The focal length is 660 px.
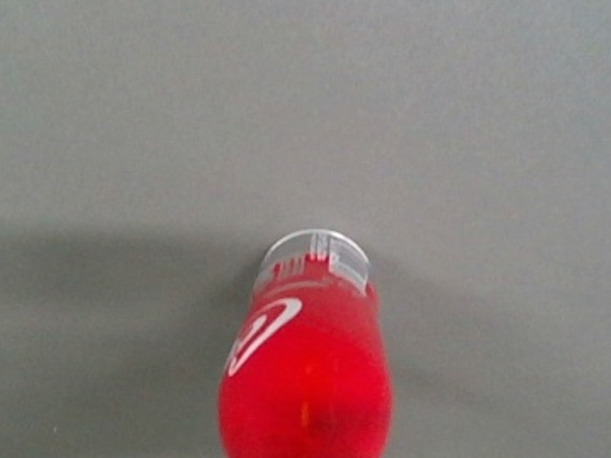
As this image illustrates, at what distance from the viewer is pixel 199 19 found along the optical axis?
0.880 ft

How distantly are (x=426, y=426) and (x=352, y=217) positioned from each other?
0.366 ft

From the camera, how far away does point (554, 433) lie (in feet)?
1.023

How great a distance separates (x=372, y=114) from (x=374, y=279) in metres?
0.072

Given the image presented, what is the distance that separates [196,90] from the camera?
275 millimetres

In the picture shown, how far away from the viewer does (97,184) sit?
0.938 feet

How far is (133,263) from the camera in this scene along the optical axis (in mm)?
295

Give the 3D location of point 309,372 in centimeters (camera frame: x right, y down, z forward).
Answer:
(0.1, 3.8, 16.9)

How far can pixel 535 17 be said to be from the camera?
265 millimetres

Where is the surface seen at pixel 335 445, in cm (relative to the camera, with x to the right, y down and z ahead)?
(0.7, 5.1, 15.0)

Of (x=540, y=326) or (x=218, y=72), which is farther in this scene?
(x=540, y=326)

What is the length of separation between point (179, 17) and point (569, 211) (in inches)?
7.19

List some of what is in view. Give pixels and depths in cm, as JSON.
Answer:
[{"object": "small red coke bottle", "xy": [301, 438], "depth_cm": 14.8}]

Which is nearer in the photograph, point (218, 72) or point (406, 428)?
point (218, 72)

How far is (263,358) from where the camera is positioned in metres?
0.176

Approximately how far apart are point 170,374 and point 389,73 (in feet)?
0.554

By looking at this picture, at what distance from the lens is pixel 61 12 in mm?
269

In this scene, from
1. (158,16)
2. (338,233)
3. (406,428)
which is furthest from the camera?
(406,428)
